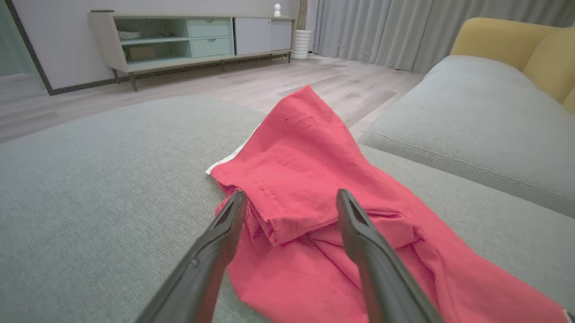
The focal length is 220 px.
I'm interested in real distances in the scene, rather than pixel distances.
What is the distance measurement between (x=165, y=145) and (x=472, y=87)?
95.8cm

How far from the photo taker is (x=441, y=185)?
26.2 centimetres

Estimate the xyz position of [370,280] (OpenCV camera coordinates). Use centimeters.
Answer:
(2.5, 3.0, 6.6)

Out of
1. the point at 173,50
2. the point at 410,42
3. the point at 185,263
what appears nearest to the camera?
the point at 185,263

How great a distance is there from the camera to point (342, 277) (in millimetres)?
144

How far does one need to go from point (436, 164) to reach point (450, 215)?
25.7 cm

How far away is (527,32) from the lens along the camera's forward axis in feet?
5.27

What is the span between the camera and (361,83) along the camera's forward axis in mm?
2194

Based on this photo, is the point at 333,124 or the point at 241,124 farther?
the point at 241,124

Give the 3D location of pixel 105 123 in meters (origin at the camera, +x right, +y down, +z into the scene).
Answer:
(-0.301, -0.093, 0.357)

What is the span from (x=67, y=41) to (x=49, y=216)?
2011mm

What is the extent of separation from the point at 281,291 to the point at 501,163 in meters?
0.47

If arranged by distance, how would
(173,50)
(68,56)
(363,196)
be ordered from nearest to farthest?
1. (363,196)
2. (68,56)
3. (173,50)

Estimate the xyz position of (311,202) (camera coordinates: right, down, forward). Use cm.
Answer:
(1.7, 1.6, 15.9)

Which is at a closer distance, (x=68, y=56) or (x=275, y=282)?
(x=275, y=282)

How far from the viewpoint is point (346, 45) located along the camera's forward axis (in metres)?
3.27

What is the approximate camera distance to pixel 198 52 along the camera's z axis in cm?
185.5

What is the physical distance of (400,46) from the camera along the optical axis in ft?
9.38

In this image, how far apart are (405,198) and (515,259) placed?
109 millimetres

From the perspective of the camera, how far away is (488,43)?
5.891 feet

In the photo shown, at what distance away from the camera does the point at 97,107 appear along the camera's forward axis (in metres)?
1.32

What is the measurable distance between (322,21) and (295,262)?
403.5 centimetres

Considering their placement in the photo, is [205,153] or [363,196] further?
[205,153]
